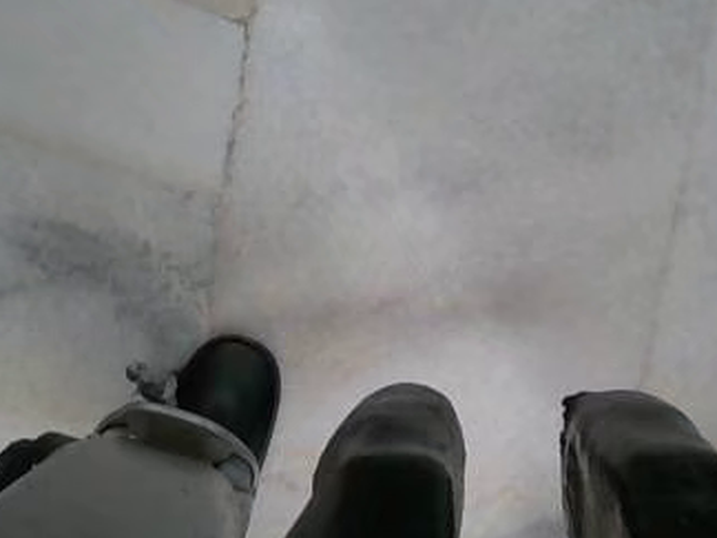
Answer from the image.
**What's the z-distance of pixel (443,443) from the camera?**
7.6 centimetres

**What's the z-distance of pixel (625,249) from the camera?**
64.2 centimetres

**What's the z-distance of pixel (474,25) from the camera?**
63.0 centimetres

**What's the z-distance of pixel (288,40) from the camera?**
62.9 centimetres

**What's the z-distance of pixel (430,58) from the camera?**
63.1 centimetres

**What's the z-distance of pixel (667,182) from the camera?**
64.0 centimetres

